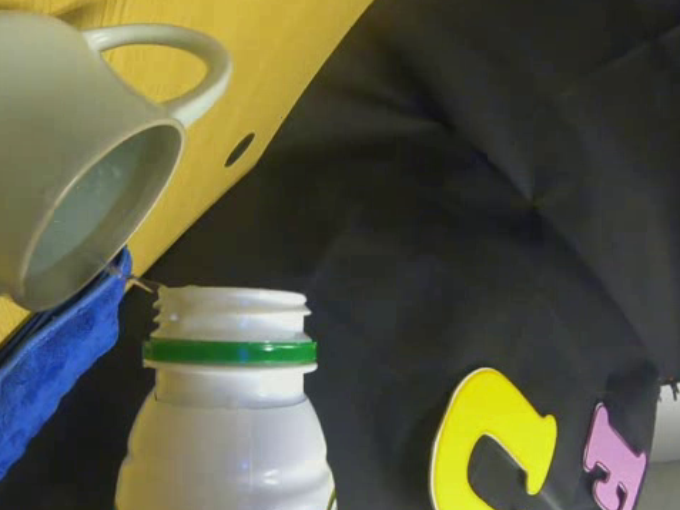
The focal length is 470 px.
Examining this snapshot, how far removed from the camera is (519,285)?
2.484 feet

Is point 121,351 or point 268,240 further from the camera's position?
point 268,240

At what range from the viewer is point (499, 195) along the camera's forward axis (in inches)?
29.91

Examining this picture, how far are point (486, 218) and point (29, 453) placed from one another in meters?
0.745

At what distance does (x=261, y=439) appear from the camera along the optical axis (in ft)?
0.256

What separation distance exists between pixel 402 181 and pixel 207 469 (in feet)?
2.189

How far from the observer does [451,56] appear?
0.773m

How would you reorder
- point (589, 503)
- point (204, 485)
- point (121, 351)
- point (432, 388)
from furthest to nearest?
point (589, 503) → point (432, 388) → point (121, 351) → point (204, 485)

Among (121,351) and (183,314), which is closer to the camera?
(183,314)

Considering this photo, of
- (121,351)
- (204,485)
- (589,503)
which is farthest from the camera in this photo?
(589,503)

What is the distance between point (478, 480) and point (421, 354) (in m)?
0.226

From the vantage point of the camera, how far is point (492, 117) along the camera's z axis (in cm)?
77.9

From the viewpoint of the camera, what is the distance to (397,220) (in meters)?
0.694

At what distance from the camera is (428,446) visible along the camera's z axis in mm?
543

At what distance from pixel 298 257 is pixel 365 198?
0.477 ft

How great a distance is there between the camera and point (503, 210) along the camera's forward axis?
0.759 m

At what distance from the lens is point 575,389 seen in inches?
31.27

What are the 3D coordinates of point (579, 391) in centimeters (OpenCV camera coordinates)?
(50.1, 26.1, 79.9)

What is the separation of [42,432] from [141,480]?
1.276 ft

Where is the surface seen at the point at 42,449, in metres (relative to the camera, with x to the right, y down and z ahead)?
(-0.282, 0.203, 0.329)

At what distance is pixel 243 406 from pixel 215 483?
1.8cm

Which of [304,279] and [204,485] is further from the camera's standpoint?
[304,279]

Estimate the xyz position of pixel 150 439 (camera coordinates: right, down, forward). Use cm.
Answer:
(-3.7, 4.1, 7.8)
